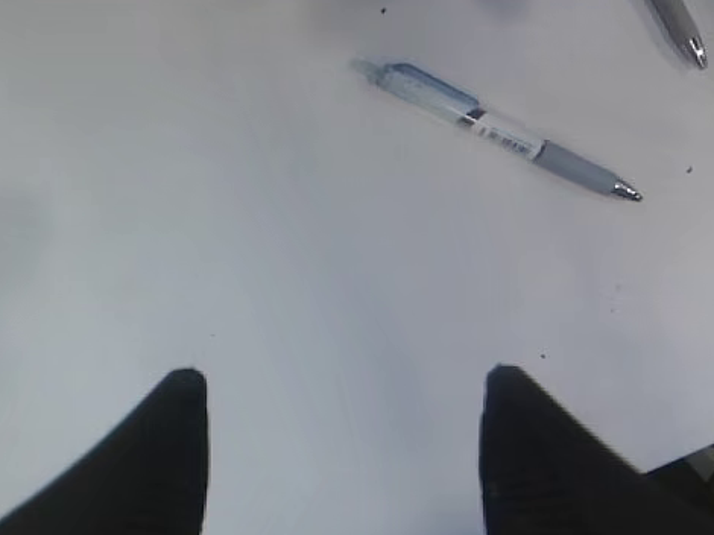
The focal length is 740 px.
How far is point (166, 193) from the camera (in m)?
0.343
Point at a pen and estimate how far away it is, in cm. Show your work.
Position in the image: (403, 81)
Edges: (365, 61), (641, 199)
Size in the image = √((641 - 365)² + (199 - 61)²) = 309 px
True size ≈ 14.6 cm
Distance = focal length · true size / size in the image = 740 · 14.6 / 309 = 35.0 cm
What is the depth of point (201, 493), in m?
0.112
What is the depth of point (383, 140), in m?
0.353
